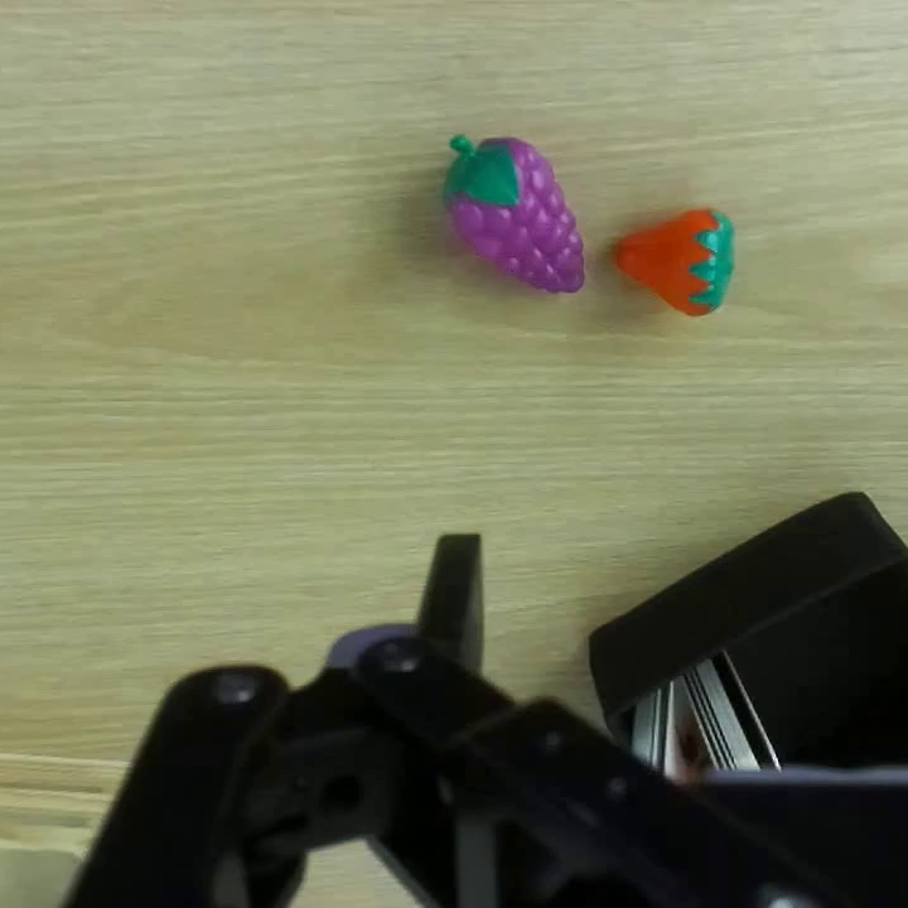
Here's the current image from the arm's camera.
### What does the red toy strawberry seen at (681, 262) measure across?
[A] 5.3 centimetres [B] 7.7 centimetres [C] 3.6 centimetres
[A]

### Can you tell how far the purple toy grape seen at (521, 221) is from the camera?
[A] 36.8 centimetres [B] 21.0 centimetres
[A]

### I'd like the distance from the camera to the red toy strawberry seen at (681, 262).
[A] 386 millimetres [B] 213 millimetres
[A]

